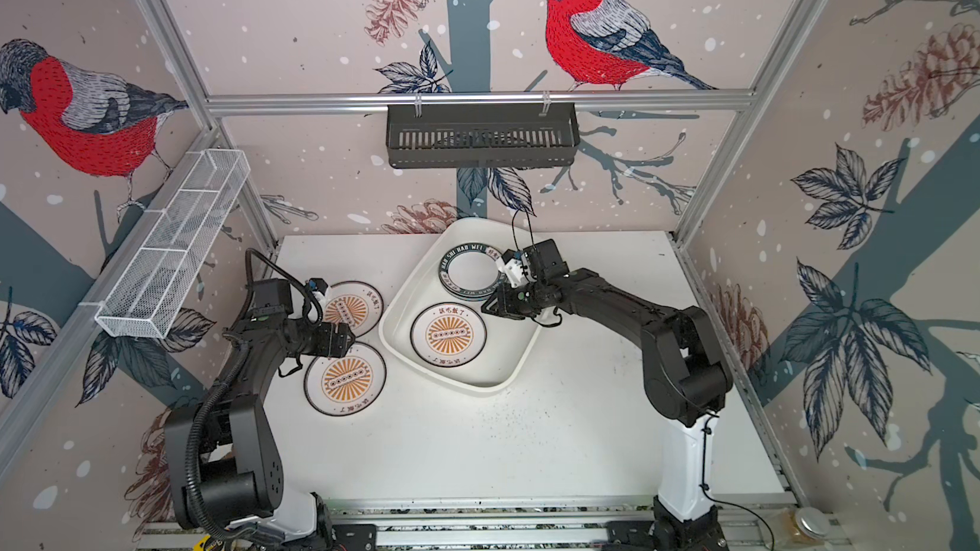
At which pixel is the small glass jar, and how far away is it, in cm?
(803, 527), 67.3 cm
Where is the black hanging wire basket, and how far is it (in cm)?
(444, 139), 106.9 cm
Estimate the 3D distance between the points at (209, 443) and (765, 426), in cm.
106.4
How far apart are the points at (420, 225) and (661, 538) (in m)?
0.907
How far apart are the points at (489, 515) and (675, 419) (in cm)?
42.0
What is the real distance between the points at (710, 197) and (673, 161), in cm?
15.6
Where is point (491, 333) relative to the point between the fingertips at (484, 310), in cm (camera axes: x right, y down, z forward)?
1.9, 5.8, 5.3
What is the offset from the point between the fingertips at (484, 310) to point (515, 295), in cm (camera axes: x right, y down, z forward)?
5.6, -3.8, -9.3
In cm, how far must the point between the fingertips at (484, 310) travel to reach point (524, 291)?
13.4
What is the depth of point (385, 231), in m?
1.256
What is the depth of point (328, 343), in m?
0.807
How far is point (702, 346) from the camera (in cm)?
55.6
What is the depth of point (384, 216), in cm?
122.6
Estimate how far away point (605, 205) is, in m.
1.203
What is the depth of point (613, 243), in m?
1.229
